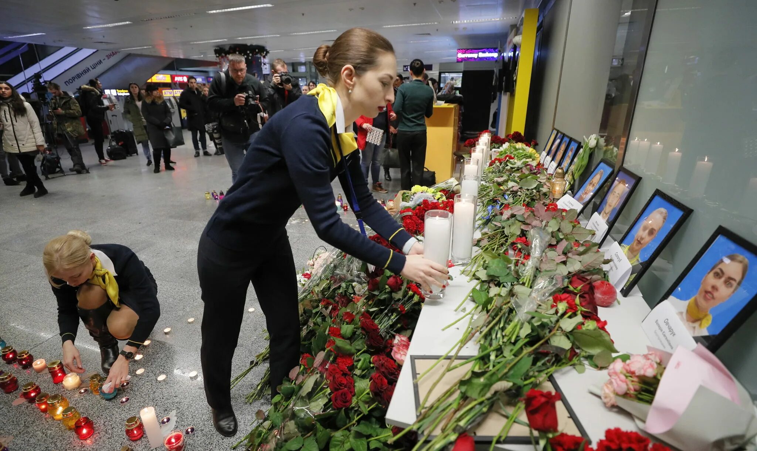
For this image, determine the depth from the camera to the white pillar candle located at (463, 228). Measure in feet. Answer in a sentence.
The depth is 5.0 feet.

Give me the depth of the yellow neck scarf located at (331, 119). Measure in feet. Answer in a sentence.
The yellow neck scarf located at (331, 119) sits about 4.1 feet away.

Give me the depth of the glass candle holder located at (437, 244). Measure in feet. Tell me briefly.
Depth: 4.5 feet.

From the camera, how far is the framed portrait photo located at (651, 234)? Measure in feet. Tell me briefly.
Looks like 4.6 feet.

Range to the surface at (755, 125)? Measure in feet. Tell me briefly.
Around 3.4 feet.

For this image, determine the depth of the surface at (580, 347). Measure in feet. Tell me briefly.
Somewhere near 3.5 feet.

